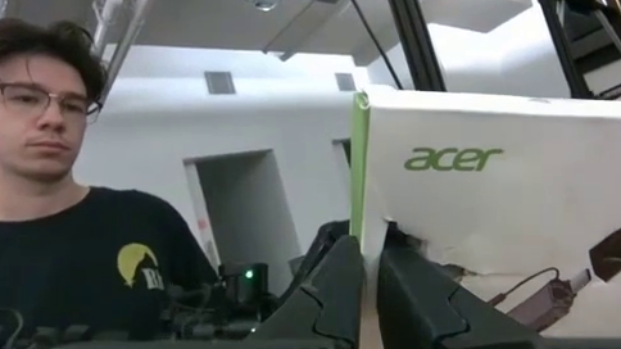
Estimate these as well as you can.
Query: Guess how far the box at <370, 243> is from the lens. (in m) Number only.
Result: 0.096
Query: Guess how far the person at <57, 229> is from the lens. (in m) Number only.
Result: 0.569
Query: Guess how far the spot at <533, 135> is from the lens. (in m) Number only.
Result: 0.085
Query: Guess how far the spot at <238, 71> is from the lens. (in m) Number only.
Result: 4.154
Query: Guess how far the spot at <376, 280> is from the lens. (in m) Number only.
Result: 0.097
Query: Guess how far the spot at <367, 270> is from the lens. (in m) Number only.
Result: 0.097
